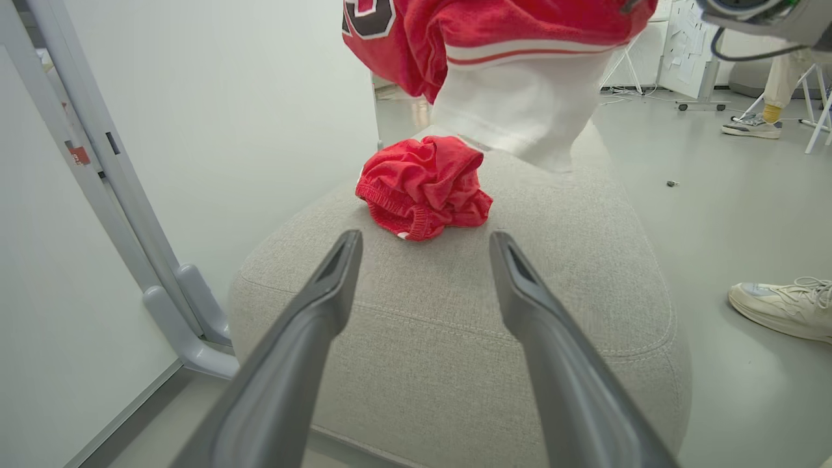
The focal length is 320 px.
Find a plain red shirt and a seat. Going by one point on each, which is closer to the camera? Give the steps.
Plain red shirt: at (422, 195), depth ≈ 36.7 cm
Seat: at (455, 338), depth ≈ 30.2 cm
Comparison: 30.2 < 36.7
Closer: seat
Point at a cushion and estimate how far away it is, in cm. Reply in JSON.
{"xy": [433, 282], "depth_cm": 33.6}
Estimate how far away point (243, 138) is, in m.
0.717
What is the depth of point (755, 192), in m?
1.211
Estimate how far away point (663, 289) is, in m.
0.319
